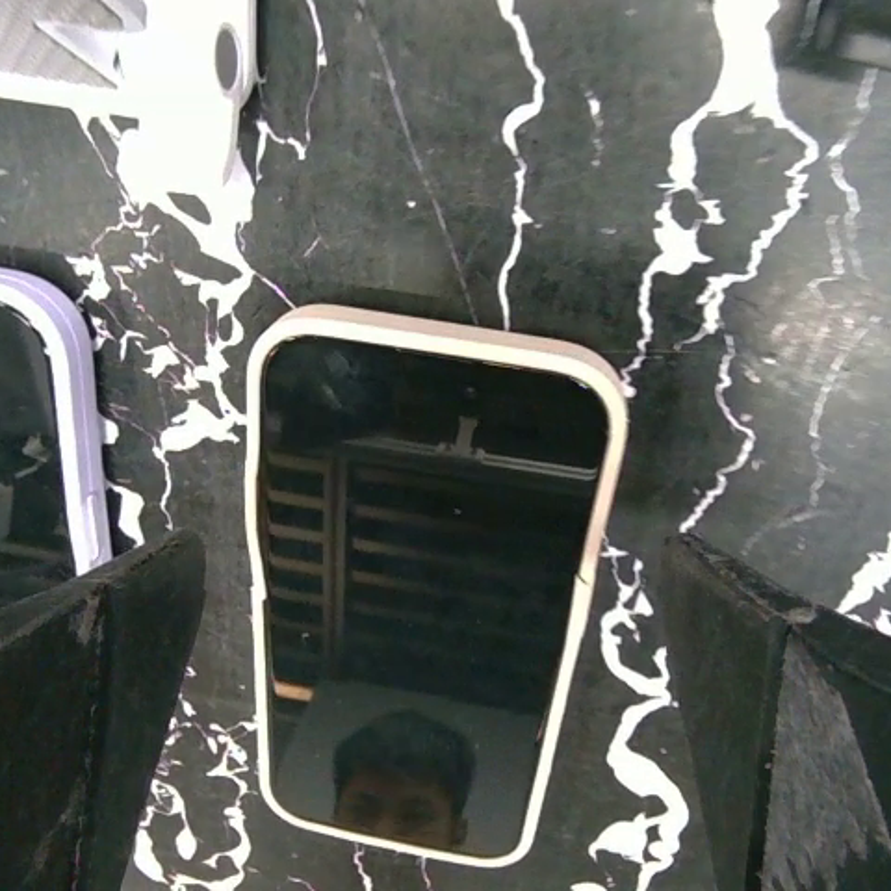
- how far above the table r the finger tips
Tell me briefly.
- The tips are 1.2 inches up.
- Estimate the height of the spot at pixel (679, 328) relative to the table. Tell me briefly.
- It's 0.0 inches up.
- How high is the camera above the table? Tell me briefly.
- It's 6.0 inches up.
